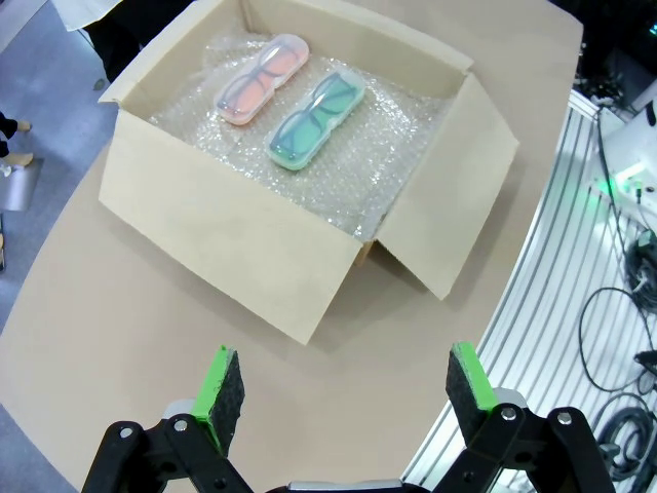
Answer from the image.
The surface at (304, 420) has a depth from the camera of 0.398 meters.
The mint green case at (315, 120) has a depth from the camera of 0.452 meters.
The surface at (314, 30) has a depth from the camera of 0.461 meters.
